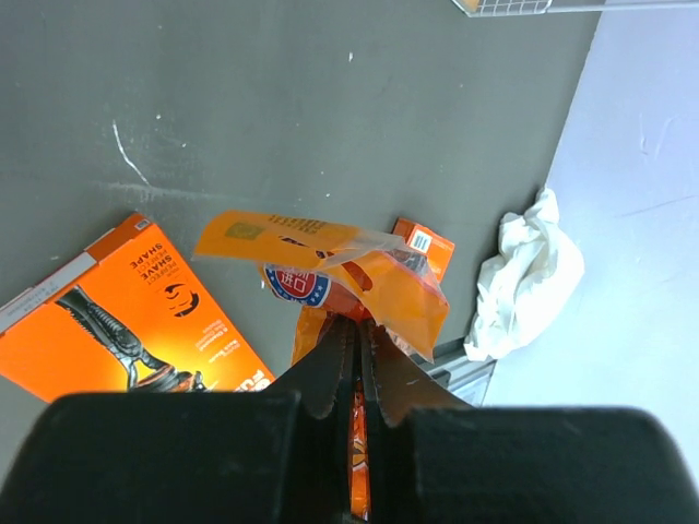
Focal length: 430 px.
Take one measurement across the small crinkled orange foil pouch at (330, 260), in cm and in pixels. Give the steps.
True size ≈ 2.8 cm
Endpoints: (311, 307), (346, 224)
Apparent size = √((346 - 311)² + (307 - 224)²) = 90 px
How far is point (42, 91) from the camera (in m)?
0.195
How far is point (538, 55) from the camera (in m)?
0.553
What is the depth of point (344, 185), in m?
0.364
